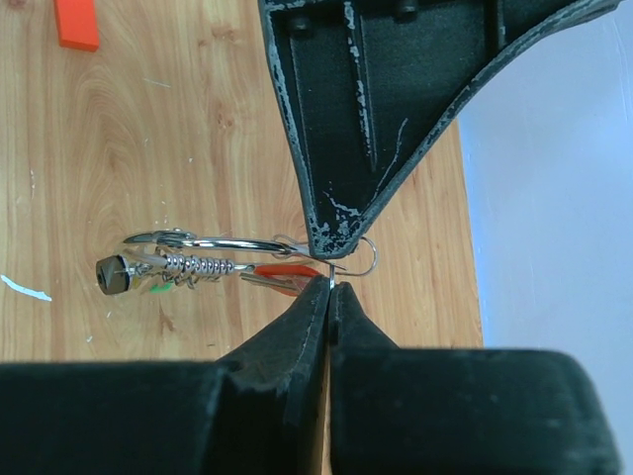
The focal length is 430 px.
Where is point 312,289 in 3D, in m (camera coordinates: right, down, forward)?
(-0.001, 0.016, 0.133)

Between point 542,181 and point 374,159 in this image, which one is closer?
point 374,159

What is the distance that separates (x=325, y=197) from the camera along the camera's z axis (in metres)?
0.136

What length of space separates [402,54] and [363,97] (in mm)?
15

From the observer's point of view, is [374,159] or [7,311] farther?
[7,311]

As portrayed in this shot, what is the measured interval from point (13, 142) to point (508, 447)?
0.371 m

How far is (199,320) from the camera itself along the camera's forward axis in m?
0.382

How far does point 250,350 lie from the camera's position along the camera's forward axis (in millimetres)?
87

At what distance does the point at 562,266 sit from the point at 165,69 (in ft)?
1.842

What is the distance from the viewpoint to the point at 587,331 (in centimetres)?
56.3

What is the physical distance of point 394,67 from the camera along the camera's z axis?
0.383 ft

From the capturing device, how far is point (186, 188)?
388 millimetres

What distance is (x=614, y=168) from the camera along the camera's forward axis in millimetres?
533

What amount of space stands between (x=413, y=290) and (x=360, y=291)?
103 millimetres

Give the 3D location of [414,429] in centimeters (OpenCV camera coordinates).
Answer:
(0.7, 1.4, 3.0)

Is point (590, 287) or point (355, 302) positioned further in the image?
point (590, 287)

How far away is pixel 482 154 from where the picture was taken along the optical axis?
676 mm

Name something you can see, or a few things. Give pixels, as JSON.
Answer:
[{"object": "thin keyring", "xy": [369, 258]}, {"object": "red-headed key", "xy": [283, 274]}]
